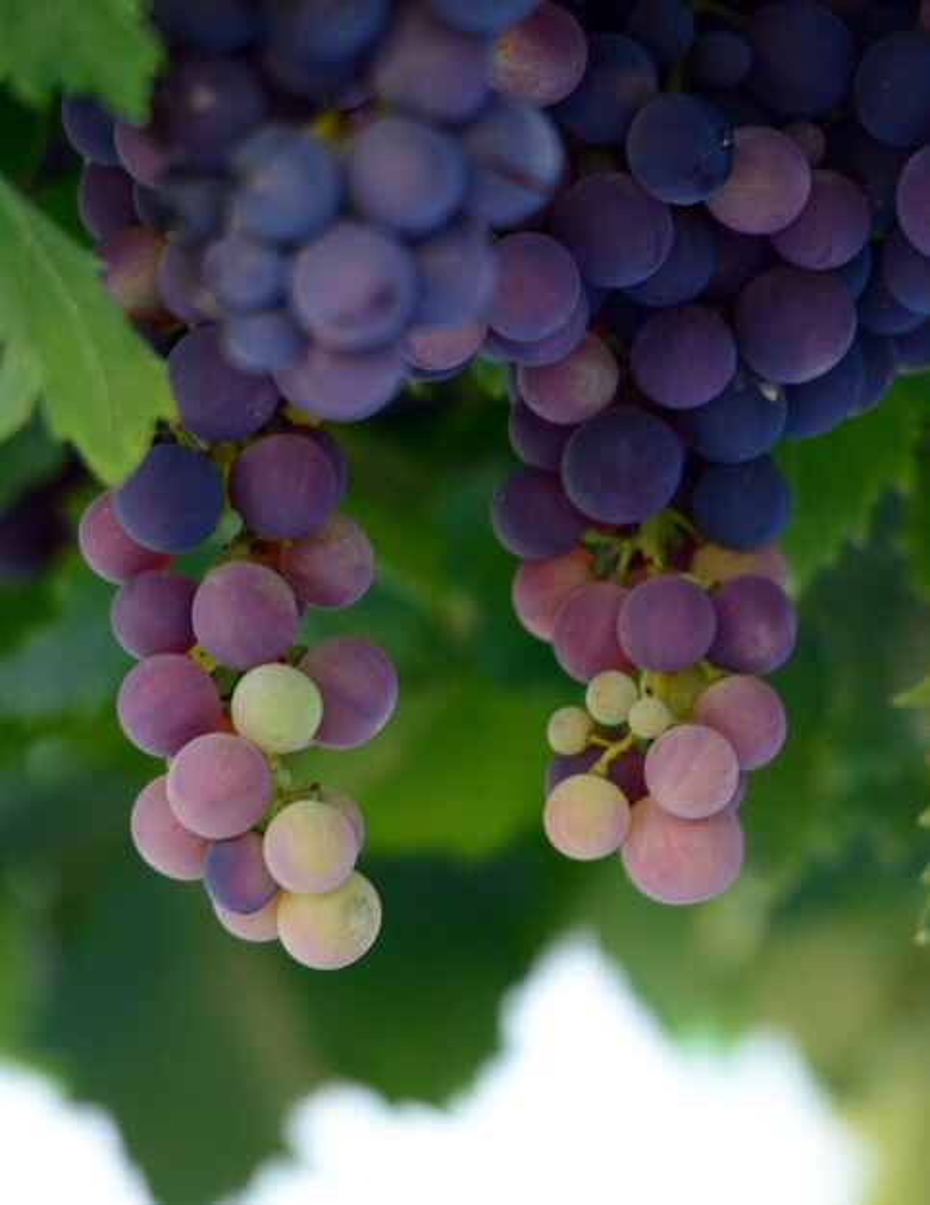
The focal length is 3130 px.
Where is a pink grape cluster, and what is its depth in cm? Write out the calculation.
Location: (249, 692)
Edge pixels: (218, 449), (299, 961)
Span in the image = sqrt((299 - 218)^2 + (961 - 449)^2) = 518 px
True span ≈ 6.9 cm
Distance from the camera = focal length * true span / span in the image = 3130 * 6.9 / 518 = 41.7 cm
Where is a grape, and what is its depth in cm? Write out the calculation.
Location: (355, 287)
Edge pixels: (291, 289), (418, 287)
Span in the image = sqrt((418 - 291)^2 + (289 - 287)^2) = 127 px
True span ≈ 1.5 cm
Distance from the camera = focal length * true span / span in the image = 3130 * 1.5 / 127 = 37.0 cm
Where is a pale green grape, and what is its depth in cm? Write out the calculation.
Location: (276, 709)
Edge pixels: (237, 684), (314, 732)
Span in the image = sqrt((314 - 237)^2 + (732 - 684)^2) = 91 px
True span ≈ 1.2 cm
Distance from the camera = focal length * true span / span in the image = 3130 * 1.2 / 91 = 41.3 cm
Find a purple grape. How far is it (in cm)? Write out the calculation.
Location: (680, 853)
Edge pixels: (620, 849), (742, 859)
Span in the image = sqrt((742 - 620)^2 + (859 - 849)^2) = 122 px
True span ≈ 1.7 cm
Distance from the camera = focal length * true span / span in the image = 3130 * 1.7 / 122 = 43.6 cm
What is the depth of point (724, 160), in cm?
42.7
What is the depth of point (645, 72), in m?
0.433
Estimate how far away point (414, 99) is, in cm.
36.4
